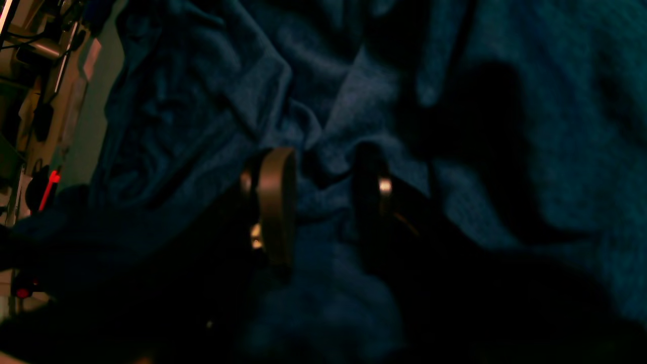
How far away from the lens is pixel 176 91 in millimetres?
223

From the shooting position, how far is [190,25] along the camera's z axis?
0.21 meters

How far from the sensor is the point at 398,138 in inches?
3.97

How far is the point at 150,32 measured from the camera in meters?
0.27

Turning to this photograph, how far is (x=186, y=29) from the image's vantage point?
21.3cm

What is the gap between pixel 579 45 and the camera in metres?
0.07

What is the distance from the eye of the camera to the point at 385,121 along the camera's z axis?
0.335 ft

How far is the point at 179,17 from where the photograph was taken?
0.22 meters
